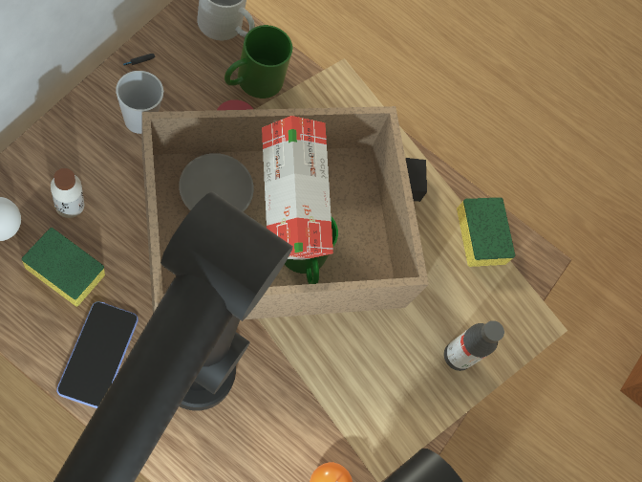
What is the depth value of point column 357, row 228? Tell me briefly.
Looks like 4.6 feet.
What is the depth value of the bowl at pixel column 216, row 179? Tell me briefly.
Looks like 4.5 feet.
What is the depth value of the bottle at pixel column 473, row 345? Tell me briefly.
Looks like 4.1 feet.
